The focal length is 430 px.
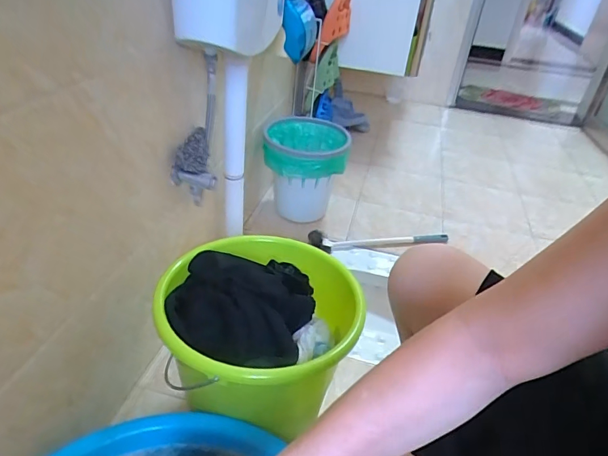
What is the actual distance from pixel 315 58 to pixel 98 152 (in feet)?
3.688

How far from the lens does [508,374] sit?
0.331 meters

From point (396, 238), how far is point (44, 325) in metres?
1.024

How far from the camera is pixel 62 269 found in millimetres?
579

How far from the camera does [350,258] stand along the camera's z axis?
1269 mm

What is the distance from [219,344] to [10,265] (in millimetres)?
269

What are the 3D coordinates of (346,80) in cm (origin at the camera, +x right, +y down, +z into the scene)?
(18.8, -65.7, 190.8)

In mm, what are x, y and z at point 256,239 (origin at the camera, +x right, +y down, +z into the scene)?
(-89, 22, 800)

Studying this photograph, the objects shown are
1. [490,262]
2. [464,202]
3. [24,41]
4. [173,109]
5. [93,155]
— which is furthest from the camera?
[464,202]

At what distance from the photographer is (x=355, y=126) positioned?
1968 millimetres

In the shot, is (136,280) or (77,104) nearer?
(77,104)

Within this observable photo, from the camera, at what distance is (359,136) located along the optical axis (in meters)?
1.970

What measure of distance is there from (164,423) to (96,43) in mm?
530

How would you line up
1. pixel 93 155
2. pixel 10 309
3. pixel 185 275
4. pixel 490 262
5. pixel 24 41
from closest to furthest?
pixel 24 41 < pixel 10 309 < pixel 93 155 < pixel 185 275 < pixel 490 262

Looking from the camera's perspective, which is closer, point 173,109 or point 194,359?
point 194,359

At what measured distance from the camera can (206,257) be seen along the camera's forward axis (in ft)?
2.405

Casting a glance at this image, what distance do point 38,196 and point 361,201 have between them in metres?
1.143

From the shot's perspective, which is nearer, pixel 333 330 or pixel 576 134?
pixel 333 330

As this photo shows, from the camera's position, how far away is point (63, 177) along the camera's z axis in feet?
1.796

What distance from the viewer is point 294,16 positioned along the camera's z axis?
41.27 inches

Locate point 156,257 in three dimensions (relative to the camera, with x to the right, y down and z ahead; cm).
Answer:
(-28.4, 5.6, 82.7)

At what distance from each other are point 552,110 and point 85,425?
2765mm

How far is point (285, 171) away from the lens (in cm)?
121.4
